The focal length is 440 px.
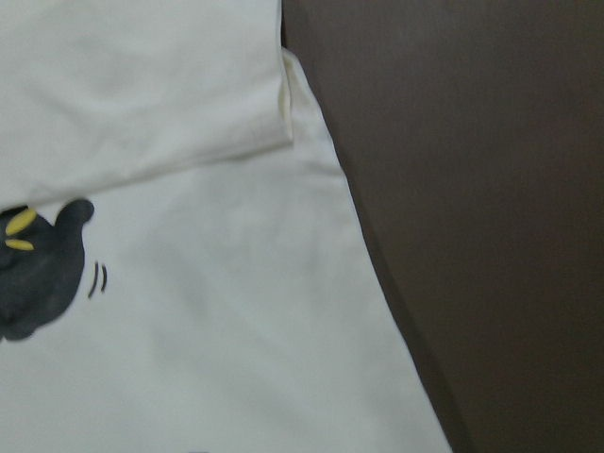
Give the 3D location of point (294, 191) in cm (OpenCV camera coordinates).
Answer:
(-0.4, -1.7, 21.8)

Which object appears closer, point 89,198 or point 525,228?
point 525,228

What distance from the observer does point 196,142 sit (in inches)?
9.13

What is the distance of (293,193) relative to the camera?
21.8 centimetres

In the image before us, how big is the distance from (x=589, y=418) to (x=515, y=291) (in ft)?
0.182

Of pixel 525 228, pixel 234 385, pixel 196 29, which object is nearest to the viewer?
pixel 525 228

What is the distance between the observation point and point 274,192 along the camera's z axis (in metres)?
0.221

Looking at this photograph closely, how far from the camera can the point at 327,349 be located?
0.204m

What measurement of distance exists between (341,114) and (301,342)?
0.112 metres

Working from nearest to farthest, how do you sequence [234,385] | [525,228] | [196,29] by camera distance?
[525,228]
[234,385]
[196,29]

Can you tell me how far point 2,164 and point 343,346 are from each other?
0.753ft

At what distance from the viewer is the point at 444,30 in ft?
0.678

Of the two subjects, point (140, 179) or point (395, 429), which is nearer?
point (395, 429)

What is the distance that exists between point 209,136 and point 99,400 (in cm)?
15.3

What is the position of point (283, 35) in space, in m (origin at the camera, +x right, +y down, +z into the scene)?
(-0.010, -0.099, 0.228)

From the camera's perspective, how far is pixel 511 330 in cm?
18.3

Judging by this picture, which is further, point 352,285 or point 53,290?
point 53,290

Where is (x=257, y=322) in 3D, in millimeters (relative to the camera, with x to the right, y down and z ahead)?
(-23, 48, 216)

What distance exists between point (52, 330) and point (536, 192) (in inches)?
10.21

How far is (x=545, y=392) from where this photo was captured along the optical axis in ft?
0.580

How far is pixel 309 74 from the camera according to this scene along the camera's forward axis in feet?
0.727

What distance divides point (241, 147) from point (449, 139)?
103 millimetres

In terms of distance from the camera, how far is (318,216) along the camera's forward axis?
0.699 feet
